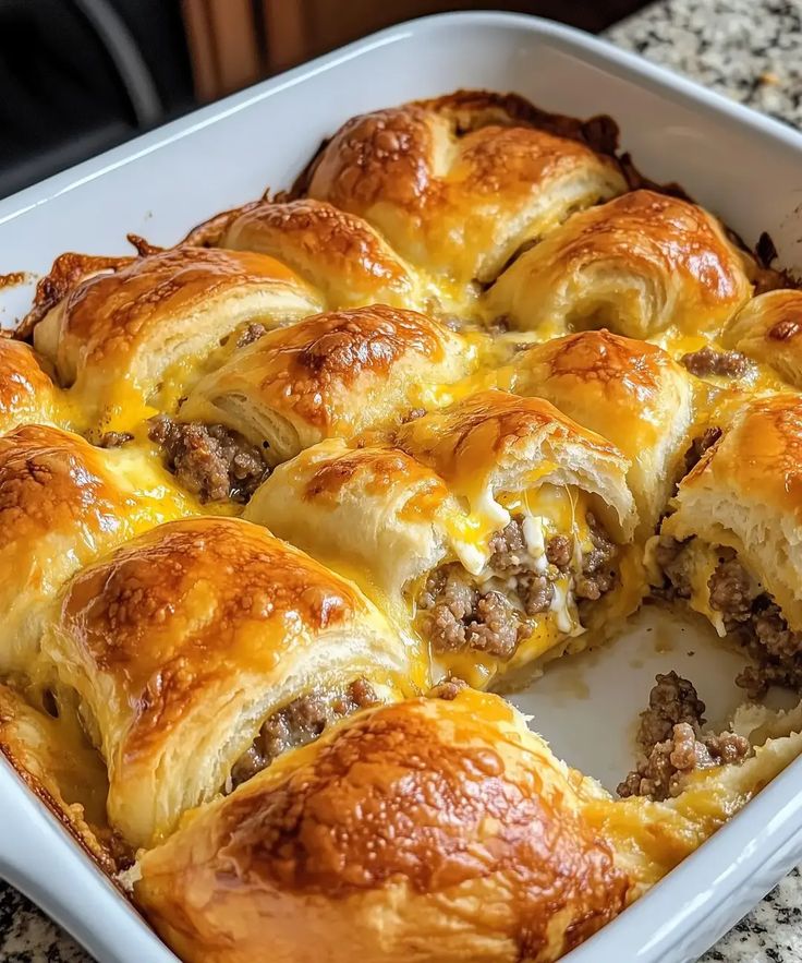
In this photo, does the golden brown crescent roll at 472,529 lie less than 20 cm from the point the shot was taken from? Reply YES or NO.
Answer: NO.
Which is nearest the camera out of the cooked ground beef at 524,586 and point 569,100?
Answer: cooked ground beef at 524,586
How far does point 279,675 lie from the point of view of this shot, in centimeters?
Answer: 32.0
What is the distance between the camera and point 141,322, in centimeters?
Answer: 38.8
